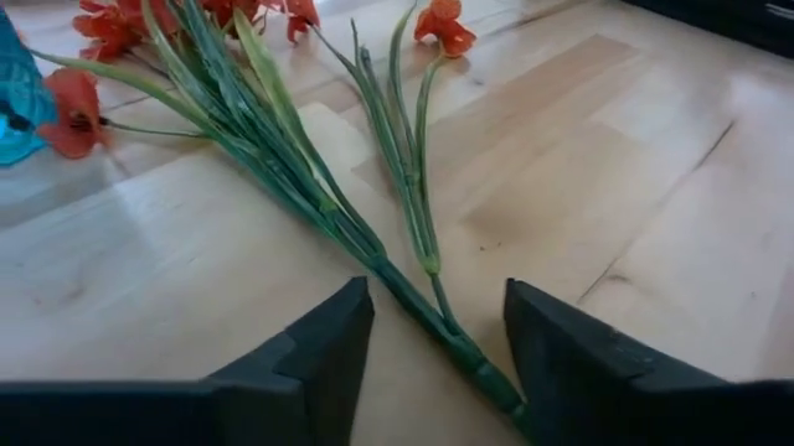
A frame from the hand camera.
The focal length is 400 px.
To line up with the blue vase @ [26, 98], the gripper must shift left.
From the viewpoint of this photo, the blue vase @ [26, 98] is 4.9 inches away.
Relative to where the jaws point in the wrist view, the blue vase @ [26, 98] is 2.0 inches up.
